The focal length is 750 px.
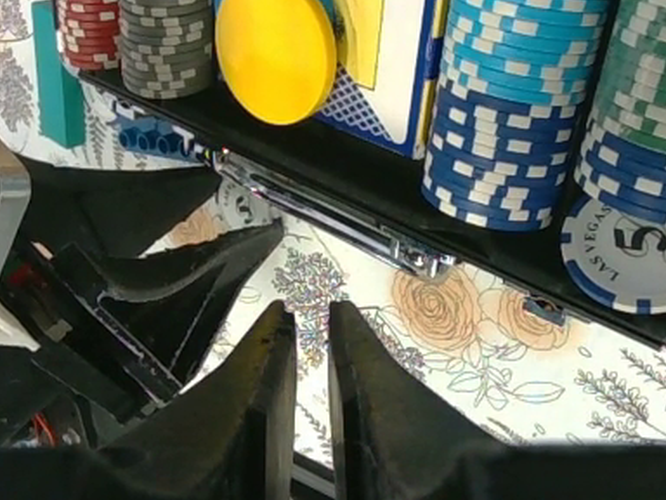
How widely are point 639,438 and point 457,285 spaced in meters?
0.079

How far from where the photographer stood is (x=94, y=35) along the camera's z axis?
29.8 cm

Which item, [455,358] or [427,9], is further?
[455,358]

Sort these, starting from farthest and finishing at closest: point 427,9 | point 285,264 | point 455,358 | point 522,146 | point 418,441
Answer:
point 285,264 → point 455,358 → point 427,9 → point 522,146 → point 418,441

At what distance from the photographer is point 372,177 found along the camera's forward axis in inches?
9.32

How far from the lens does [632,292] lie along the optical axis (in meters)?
0.187

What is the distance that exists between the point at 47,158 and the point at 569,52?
1.177 ft

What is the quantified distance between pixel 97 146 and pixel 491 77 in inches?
11.02

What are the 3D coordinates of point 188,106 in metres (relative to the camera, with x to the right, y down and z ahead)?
(-0.055, -0.054, 0.280)

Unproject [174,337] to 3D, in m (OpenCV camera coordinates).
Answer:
(-0.061, 0.034, 0.290)

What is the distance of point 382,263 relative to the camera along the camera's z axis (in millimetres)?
299

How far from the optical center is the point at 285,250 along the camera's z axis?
33.5cm

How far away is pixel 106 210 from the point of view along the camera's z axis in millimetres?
295

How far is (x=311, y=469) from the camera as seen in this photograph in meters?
0.386

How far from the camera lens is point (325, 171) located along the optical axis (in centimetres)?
24.3

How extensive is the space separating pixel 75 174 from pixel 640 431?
220 millimetres

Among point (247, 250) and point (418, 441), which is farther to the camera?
point (247, 250)

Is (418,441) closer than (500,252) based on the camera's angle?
Yes

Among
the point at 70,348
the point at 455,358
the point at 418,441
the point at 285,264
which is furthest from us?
the point at 285,264

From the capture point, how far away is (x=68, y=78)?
0.388m

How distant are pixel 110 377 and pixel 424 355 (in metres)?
0.121

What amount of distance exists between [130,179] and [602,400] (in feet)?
0.642

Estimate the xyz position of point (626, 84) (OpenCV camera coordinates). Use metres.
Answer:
(0.065, -0.037, 0.167)
